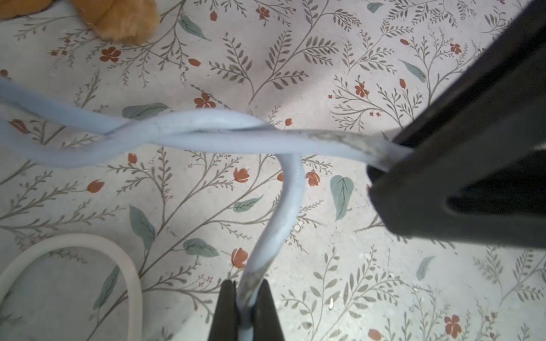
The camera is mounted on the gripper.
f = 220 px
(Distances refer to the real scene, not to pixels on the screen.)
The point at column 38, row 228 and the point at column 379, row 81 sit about 26.8 cm from each other.
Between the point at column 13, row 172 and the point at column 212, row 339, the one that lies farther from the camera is the point at column 13, row 172.
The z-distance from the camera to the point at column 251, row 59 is 17.7 cm.
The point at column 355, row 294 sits 14.9 cm from the camera.
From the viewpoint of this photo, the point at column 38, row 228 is 11.3 cm away.
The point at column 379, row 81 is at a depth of 20.2 cm.
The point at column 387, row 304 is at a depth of 15.3 cm.
